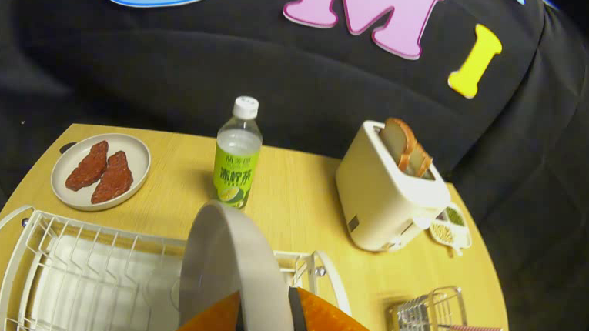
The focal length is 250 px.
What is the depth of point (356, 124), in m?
0.625
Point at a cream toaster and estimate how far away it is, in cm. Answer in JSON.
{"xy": [389, 193], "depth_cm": 33.3}
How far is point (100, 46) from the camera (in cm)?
36.1
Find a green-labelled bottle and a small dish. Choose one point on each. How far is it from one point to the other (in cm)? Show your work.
Green-labelled bottle: at (239, 152), depth: about 31.6 cm
Small dish: at (450, 226), depth: about 49.3 cm
Offset in the image plane: about 49.8 cm
Depth offset = 49.3 - 31.6 = 17.7 cm
Straight-line distance = sqrt(offset in the image plane^2 + depth offset^2) = sqrt(49.8^2 + 17.7^2) = 52.9 cm
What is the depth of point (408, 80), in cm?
51.6
